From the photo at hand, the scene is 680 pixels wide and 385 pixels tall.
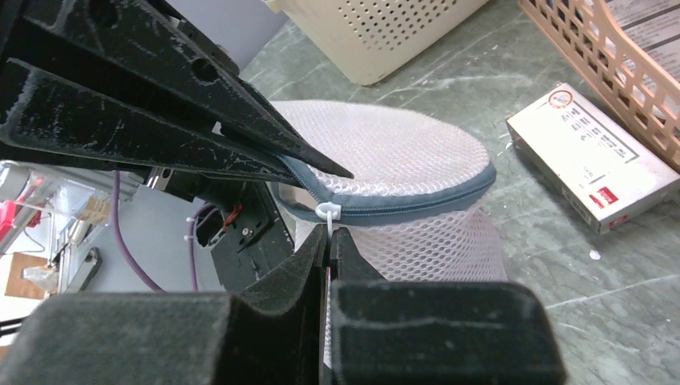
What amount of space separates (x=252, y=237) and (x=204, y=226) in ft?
0.397

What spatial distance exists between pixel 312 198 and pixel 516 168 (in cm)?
23.8

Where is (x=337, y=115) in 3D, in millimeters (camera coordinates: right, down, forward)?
(-5, -44, 205)

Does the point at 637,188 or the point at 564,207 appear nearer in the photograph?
the point at 637,188

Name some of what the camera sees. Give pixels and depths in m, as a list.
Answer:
- laundry bag [386, 144]: 0.193 m
- white box [589, 156]: 0.256 m

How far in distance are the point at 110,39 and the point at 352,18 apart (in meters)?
0.308

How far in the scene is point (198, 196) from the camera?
46.8 cm

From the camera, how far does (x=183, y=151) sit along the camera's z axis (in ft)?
0.408

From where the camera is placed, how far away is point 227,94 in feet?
0.414

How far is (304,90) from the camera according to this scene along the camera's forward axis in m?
0.541

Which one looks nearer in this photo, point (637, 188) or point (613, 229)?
point (637, 188)

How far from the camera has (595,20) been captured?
244 millimetres

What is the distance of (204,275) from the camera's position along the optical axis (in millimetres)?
497

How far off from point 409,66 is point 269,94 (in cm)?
26.2

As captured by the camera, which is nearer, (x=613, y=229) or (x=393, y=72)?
(x=613, y=229)

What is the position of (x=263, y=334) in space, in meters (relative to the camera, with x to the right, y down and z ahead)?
(-0.011, 0.018, 0.044)

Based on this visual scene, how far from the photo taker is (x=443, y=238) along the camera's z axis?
0.550ft

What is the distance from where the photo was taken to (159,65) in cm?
10.9
